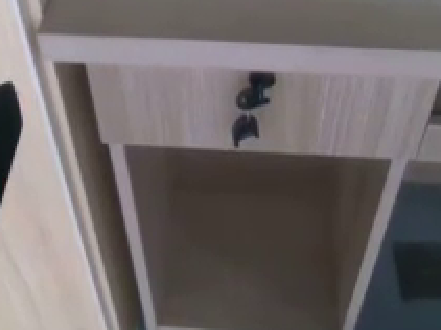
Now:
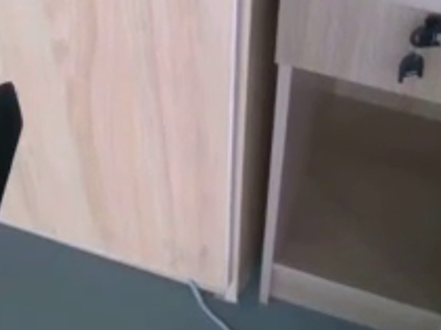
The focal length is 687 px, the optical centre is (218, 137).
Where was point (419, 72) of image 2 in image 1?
[254, 131]
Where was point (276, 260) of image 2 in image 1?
[161, 323]
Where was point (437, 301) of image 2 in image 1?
[332, 325]
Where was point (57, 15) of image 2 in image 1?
out of view
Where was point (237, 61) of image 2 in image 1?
[60, 151]
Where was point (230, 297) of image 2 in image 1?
out of view
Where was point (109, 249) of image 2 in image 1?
out of view
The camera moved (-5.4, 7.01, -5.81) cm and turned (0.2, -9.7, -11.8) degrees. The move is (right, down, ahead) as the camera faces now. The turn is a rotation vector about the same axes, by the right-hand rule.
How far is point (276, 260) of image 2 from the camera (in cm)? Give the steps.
Match in image 1: (161, 323)
Lens distortion: small
Corrected for the turn = (161, 323) rotated by (-0.2, 9.7, 11.8) degrees = (240, 321)
Disparity in y = 321 - 260 = 61 px
Pixels from centre = 321 - 137 = 184 px
Depth = (focal length * move down - pixels from centre * move ahead) / disparity = (687 * 7.01 - 184 * (-5.81)) / 61 = (4815.87 - (-1069.04)) / 61 = 5884.91 / 61 = 96.5 cm
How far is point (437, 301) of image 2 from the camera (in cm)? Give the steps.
Match in image 1: (332, 325)
Lens distortion: small
Corrected for the turn = (332, 325) rotated by (-0.2, 9.7, 11.8) degrees = (412, 367)
Disparity in y = 367 - 301 = 66 px
Pixels from centre = 367 - 137 = 230 px
Depth = (focal length * move down - pixels from centre * move ahead) / disparity = (687 * 7.01 - 230 * (-5.81)) / 66 = (4815.87 - (-1336.3)) / 66 = 6152.17 / 66 = 93.2 cm
